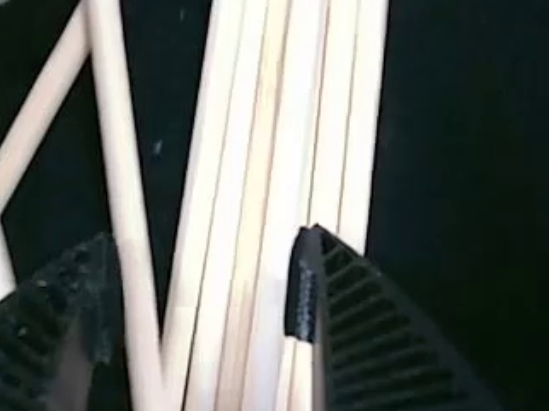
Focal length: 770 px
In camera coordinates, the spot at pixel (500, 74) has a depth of 146 millimetres.
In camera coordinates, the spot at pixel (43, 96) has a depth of 132 millimetres.
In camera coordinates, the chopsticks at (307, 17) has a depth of 138 millimetres.
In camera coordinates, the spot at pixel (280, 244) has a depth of 142 millimetres.
